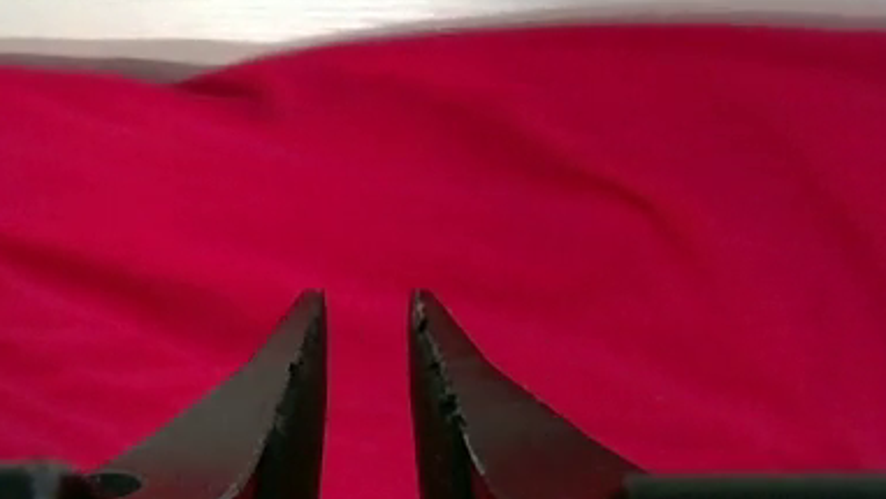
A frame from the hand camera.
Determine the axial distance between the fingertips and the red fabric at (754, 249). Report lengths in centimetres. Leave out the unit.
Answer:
3.0
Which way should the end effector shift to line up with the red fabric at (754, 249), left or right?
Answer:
right
